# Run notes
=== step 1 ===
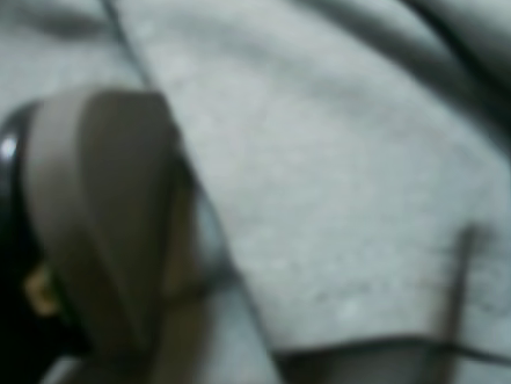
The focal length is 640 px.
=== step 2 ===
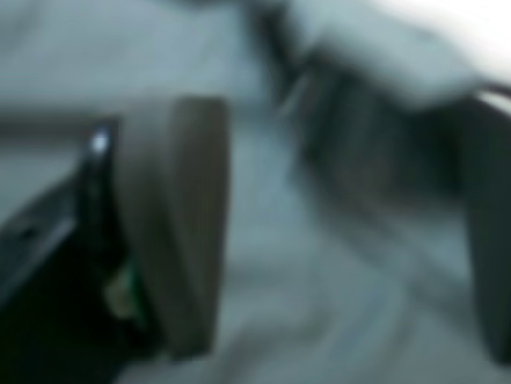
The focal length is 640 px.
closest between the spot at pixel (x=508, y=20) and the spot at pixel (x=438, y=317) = spot at pixel (x=438, y=317)
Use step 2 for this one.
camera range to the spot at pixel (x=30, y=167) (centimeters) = 22.6
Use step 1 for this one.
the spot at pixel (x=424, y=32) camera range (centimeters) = 10.2
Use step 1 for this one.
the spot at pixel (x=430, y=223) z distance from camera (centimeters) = 9.4
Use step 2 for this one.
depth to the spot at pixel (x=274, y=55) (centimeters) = 24.9
